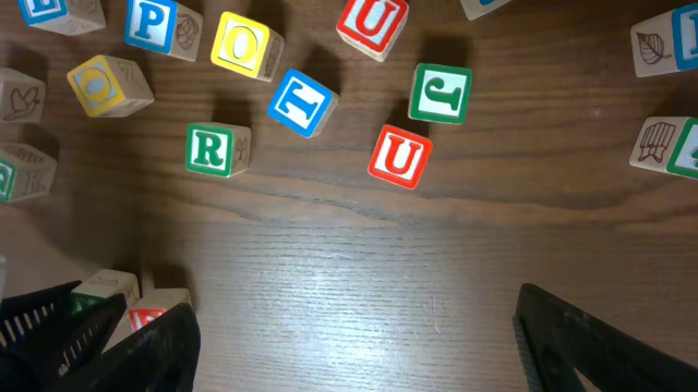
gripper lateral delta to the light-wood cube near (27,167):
left 22.2 cm
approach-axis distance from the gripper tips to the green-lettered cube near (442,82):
13.0 cm
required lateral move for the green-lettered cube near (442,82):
right
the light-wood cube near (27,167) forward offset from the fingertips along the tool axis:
15.6 cm
